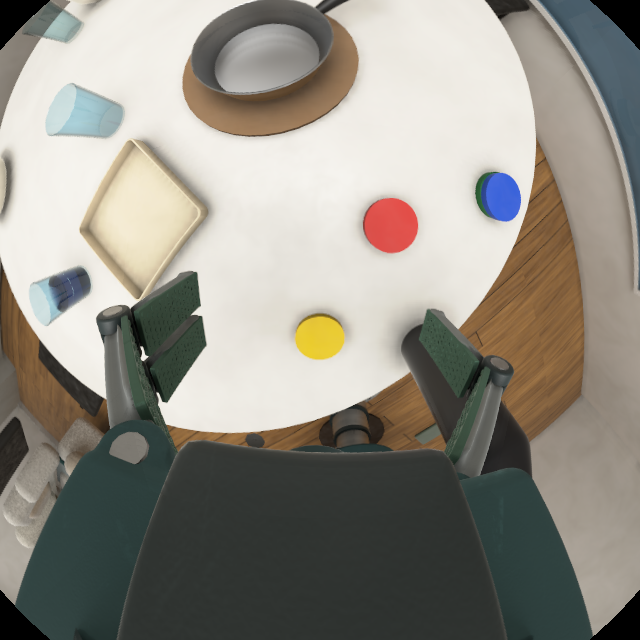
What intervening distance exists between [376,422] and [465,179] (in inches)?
58.76

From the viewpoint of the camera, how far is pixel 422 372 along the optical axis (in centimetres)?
29.0

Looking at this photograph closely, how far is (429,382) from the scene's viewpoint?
0.885ft

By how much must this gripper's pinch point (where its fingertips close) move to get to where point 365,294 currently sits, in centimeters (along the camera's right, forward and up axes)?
(6.7, 16.1, 3.3)

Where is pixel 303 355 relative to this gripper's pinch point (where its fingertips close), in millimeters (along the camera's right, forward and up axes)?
(-20, 201, -55)

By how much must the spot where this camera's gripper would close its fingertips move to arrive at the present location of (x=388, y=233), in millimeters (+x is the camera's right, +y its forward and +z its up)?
(89, 114, 104)

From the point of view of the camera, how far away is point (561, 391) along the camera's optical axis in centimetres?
158.7

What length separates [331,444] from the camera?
156.7 centimetres

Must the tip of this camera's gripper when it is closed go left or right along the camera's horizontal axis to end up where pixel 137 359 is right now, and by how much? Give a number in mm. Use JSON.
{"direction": "left", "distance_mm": 59}

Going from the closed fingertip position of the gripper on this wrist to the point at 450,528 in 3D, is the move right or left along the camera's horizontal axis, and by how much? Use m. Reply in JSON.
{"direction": "right", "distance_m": 0.017}

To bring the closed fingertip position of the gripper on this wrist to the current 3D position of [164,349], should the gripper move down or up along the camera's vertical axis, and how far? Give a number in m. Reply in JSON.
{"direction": "down", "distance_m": 0.019}

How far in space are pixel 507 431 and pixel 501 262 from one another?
27.3 centimetres

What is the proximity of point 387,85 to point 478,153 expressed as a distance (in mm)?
154

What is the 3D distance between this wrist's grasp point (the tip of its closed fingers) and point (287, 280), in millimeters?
163

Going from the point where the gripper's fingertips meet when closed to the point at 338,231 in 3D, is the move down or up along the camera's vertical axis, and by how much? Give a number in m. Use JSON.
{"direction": "up", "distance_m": 0.108}

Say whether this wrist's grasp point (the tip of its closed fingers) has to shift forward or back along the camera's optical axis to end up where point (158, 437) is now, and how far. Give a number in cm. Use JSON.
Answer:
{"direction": "back", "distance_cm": 13.2}

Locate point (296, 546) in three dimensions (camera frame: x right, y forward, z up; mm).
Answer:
(-2, 14, -18)

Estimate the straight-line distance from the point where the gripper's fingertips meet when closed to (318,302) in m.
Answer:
0.17

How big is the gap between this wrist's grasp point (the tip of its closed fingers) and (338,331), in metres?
0.17

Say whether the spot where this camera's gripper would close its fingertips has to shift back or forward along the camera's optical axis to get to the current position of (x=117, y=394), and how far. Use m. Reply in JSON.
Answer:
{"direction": "back", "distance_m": 0.116}
